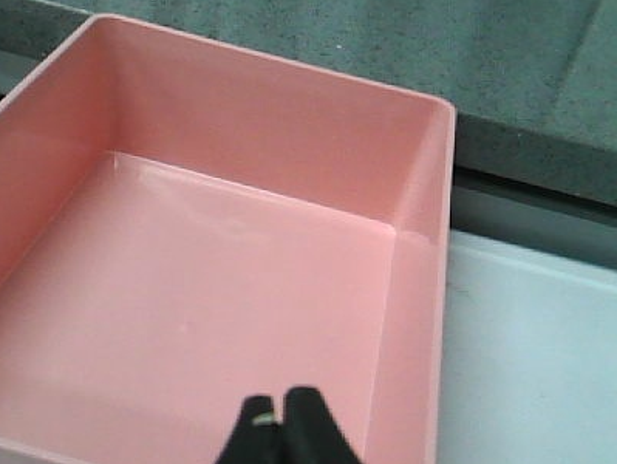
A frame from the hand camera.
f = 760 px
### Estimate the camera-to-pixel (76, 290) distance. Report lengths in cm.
44 cm

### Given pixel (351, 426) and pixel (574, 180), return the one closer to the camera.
pixel (351, 426)

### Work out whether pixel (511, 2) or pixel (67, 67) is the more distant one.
pixel (511, 2)

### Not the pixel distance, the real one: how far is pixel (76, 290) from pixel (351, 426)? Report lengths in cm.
17 cm

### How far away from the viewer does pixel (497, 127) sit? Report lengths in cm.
51 cm

